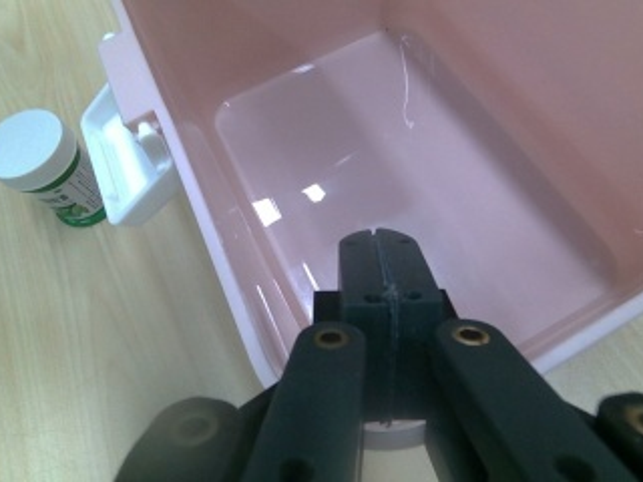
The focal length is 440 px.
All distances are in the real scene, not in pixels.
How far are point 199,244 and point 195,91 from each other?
89 millimetres

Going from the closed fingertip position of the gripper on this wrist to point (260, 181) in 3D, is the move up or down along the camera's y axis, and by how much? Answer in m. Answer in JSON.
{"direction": "up", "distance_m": 0.040}

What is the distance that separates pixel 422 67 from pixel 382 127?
2.00 inches

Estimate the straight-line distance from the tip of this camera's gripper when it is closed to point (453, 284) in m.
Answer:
0.11

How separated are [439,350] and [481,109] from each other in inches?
8.30

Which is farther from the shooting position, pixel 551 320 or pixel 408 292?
pixel 551 320

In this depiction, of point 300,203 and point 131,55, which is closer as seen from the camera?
point 131,55

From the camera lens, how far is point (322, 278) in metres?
0.22

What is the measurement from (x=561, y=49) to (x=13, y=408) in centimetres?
30.8

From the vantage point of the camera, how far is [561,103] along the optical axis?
207 mm

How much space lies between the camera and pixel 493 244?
211 millimetres

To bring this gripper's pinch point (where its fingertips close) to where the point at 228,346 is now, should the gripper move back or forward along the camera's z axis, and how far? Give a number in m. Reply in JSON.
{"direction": "forward", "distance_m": 0.099}

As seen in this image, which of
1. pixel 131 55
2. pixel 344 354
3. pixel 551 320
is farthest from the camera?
pixel 551 320

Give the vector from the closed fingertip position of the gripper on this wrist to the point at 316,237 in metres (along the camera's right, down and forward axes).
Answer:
(-0.015, -0.008, 0.114)

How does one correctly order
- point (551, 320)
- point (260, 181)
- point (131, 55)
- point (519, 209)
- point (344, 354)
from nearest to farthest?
point (344, 354) → point (131, 55) → point (551, 320) → point (519, 209) → point (260, 181)

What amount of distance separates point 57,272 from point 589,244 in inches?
10.86

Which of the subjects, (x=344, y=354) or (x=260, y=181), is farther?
(x=260, y=181)

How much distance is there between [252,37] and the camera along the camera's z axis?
24.5cm

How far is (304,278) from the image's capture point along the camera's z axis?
21.8 cm

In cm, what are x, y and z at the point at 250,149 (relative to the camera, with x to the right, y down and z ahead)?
(-4.1, -5.3, 25.5)

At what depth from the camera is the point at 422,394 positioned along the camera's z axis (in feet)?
0.26

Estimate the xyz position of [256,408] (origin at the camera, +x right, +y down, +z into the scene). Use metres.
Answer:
(-0.009, 0.024, 0.062)

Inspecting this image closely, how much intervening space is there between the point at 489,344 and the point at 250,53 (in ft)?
0.77

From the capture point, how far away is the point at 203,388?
0.671 ft

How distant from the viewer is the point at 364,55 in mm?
274

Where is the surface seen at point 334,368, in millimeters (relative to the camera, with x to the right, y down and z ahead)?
(2, 19, 64)

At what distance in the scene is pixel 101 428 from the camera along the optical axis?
0.20 meters
